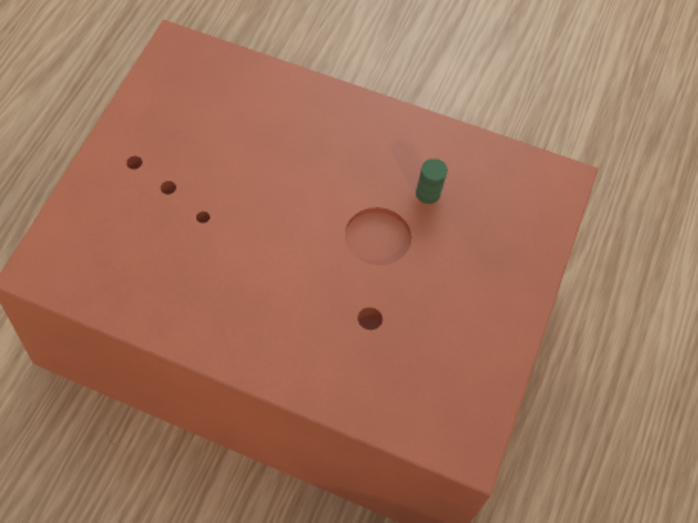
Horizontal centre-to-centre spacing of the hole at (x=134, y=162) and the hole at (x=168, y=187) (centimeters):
1.6 cm
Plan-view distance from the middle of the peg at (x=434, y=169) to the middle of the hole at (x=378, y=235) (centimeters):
2.4 cm
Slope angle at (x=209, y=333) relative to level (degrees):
0°
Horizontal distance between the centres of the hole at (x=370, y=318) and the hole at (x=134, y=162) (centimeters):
9.7 cm
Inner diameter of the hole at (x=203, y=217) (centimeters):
0.5 cm
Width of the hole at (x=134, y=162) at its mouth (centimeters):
0.6 cm
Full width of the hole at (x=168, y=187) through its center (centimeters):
0.5 cm
